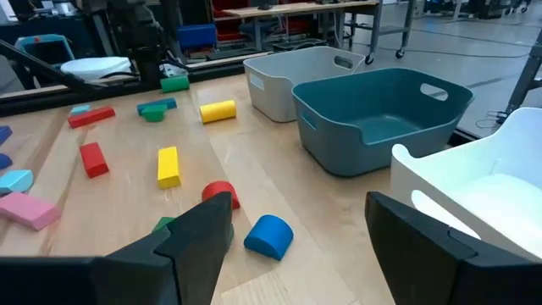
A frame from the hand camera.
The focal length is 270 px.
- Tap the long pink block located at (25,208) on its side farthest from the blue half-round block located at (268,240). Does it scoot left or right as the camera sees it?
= right
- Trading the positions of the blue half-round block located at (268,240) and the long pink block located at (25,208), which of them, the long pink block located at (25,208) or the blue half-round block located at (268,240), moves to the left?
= the blue half-round block
